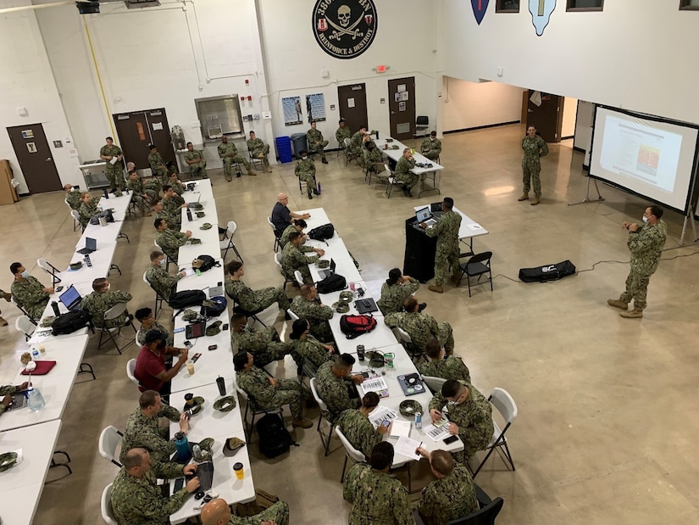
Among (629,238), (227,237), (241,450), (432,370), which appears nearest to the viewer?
(241,450)

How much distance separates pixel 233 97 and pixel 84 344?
434 inches

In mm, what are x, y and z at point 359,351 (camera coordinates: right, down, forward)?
(118, 1033, 5953)

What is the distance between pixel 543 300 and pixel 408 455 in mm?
4574

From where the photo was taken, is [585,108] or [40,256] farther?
[585,108]

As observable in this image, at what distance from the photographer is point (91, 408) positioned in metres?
6.88

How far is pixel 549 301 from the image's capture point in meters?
8.22

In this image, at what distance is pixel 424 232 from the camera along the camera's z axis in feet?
28.2

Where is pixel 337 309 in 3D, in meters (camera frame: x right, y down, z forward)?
(-0.16, 0.64, 6.88)

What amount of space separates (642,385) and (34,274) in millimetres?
11043

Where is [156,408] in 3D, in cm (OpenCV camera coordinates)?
(-189, 142, 500)

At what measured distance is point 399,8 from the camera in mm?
16172

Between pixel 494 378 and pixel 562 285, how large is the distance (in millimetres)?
2763

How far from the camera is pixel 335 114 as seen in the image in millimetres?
16969

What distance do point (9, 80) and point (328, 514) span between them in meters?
14.9

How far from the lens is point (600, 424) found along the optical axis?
231 inches

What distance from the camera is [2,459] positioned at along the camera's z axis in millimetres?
4918

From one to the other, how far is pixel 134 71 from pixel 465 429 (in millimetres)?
14381

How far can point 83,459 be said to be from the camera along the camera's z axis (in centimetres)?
609

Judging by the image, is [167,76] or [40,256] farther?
[167,76]

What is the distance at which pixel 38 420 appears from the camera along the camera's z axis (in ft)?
18.0

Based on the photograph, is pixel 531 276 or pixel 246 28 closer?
pixel 531 276

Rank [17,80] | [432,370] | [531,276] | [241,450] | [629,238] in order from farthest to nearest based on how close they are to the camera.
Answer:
[17,80] → [531,276] → [629,238] → [432,370] → [241,450]
